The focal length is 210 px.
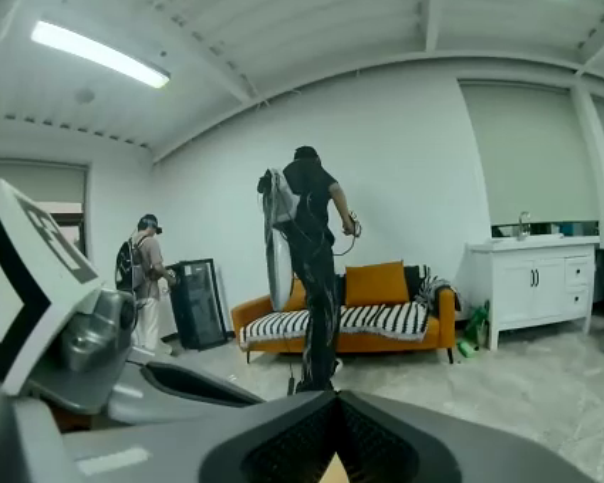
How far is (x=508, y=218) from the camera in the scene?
4.874ft

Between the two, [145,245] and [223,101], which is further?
[223,101]

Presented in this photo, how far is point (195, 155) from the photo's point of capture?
9.335 feet

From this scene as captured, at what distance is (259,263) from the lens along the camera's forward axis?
2.356 metres

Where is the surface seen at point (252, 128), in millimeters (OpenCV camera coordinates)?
(-597, -1322, 2475)

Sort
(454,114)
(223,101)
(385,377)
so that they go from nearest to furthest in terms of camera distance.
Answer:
(385,377), (454,114), (223,101)

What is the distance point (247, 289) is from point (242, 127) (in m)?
1.914

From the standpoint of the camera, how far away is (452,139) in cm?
161.9

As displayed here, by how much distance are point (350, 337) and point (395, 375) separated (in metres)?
0.398

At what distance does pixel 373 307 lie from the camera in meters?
1.497

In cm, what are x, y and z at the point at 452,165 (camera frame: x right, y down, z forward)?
(128.7, -73.2, 161.6)

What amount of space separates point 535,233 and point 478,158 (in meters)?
0.970

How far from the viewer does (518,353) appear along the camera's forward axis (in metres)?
0.872

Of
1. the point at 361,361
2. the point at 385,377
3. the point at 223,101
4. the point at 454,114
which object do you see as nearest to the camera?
the point at 385,377

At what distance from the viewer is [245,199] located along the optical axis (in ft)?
8.064

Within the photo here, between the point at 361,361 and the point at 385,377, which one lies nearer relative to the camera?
the point at 385,377

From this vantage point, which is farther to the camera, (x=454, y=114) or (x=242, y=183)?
(x=242, y=183)

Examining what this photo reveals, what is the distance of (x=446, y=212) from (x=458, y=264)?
18.69 inches

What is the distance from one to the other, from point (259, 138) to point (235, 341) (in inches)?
91.85

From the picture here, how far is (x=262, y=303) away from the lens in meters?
1.960

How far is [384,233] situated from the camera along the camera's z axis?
184.0 cm

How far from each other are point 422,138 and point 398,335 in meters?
1.730

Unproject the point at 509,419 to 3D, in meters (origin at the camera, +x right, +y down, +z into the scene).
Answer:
(0.886, 0.742, 0.454)
